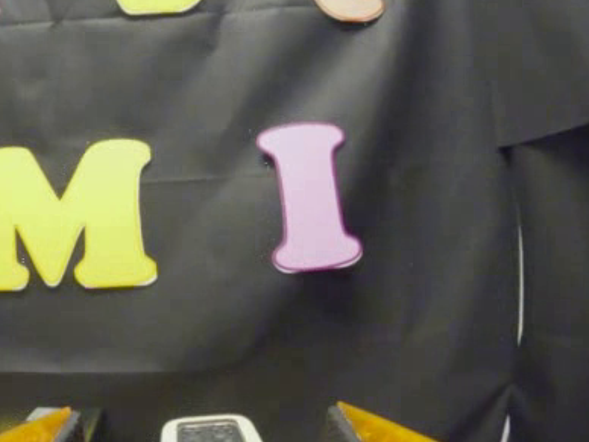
Camera distance of pixel x=466, y=167?
Answer: 0.96 m
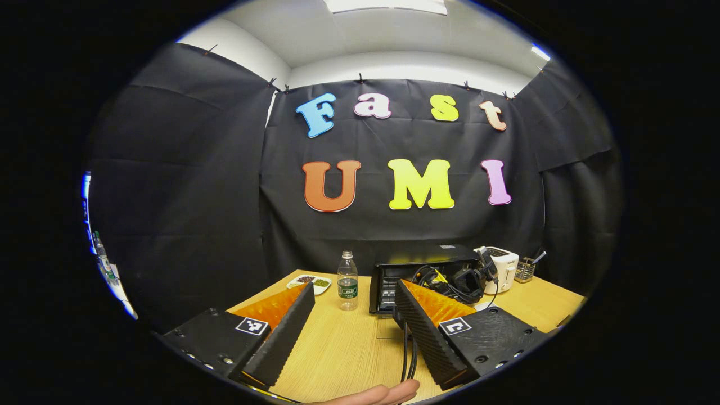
Camera distance of pixel x=432, y=211?
Answer: 0.83 m
